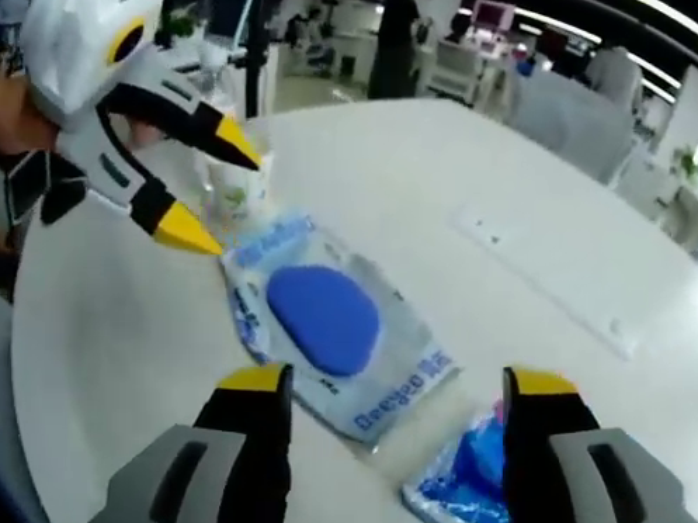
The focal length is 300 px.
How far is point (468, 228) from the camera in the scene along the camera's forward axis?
1.168ft

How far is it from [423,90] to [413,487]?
3.542 metres

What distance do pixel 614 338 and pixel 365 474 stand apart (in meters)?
0.312

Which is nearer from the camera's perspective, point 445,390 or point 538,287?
point 445,390

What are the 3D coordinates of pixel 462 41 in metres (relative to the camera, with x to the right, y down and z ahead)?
(0.992, -2.047, 2.066)

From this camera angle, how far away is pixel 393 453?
0.173 meters

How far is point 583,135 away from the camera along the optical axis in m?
0.743

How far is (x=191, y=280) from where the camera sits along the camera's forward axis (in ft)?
0.845

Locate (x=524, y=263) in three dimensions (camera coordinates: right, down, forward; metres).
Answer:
(0.213, 0.006, 0.319)

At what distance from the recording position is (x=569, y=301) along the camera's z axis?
0.915ft

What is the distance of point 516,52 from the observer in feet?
8.682

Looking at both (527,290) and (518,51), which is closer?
(527,290)

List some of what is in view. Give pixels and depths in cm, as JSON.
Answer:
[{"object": "crumpled blue packet", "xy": [471, 478], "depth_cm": 14.2}, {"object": "cup", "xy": [232, 191], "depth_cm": 27.5}]

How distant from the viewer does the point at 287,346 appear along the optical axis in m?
0.220

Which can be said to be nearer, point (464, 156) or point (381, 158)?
point (381, 158)

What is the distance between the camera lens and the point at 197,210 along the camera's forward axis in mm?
328

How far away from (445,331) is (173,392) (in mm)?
232

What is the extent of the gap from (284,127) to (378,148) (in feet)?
0.623
